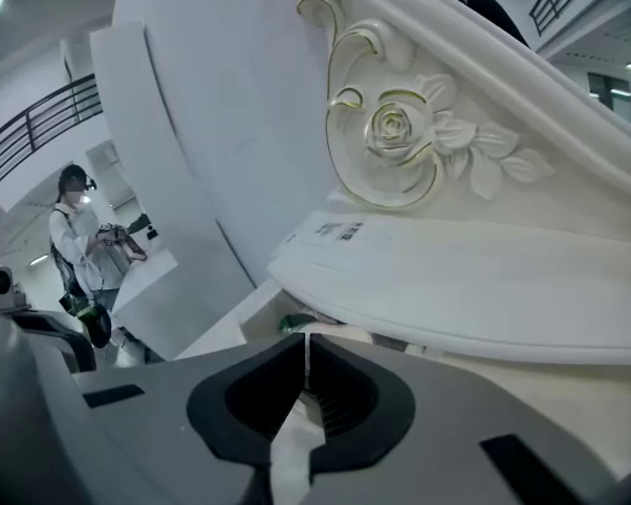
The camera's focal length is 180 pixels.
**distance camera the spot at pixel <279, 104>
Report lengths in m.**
around 0.225 metres

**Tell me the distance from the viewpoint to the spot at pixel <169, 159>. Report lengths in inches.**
around 21.8 inches

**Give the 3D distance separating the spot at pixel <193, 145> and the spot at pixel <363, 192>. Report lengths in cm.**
around 64.9 centimetres

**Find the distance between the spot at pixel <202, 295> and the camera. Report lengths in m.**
around 0.759 metres

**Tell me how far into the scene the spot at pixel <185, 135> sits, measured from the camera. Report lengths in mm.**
around 512 millimetres

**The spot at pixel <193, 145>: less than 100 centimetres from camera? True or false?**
true

